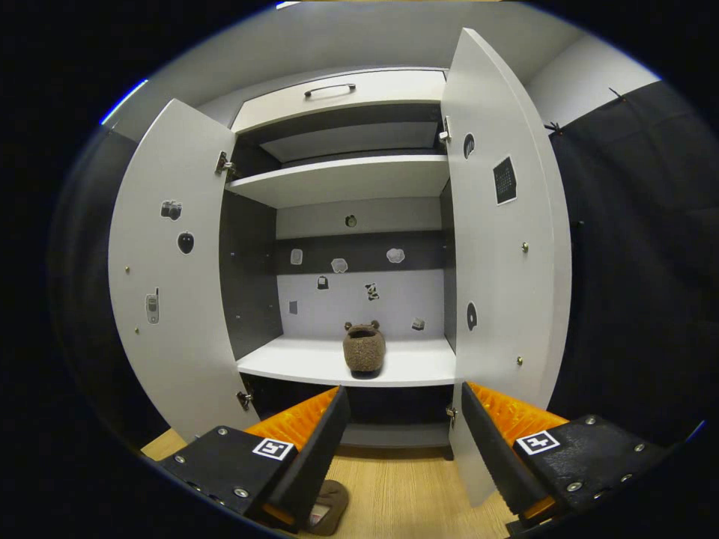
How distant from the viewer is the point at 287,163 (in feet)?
2.268

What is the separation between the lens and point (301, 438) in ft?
0.284

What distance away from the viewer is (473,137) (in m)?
0.223

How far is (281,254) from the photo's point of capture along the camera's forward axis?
73.3 centimetres

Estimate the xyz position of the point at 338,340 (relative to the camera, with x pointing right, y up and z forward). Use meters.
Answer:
(-0.064, -0.231, 0.668)

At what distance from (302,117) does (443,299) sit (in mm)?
652

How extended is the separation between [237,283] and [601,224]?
1.207m

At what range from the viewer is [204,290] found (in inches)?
15.58

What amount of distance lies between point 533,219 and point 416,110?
447 millimetres

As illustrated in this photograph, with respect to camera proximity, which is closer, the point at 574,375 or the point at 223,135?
the point at 223,135

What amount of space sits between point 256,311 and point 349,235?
1.174ft

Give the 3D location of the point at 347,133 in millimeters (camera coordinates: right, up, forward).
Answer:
(-45, 394, 527)

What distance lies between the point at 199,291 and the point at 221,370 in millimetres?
189

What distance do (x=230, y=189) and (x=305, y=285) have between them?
39.0 cm

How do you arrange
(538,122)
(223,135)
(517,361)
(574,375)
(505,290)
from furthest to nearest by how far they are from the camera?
(574,375) > (223,135) > (505,290) > (517,361) > (538,122)

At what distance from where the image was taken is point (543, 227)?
0.120 metres

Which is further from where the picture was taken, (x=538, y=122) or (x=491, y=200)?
(x=491, y=200)

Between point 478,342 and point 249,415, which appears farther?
point 249,415

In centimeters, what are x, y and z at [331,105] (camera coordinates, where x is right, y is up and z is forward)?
(-7.9, 39.5, 40.0)

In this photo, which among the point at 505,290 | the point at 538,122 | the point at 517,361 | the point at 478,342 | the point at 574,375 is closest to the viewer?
the point at 538,122

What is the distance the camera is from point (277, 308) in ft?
2.373

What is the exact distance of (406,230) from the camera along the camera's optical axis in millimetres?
664

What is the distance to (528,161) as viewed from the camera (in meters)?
0.124
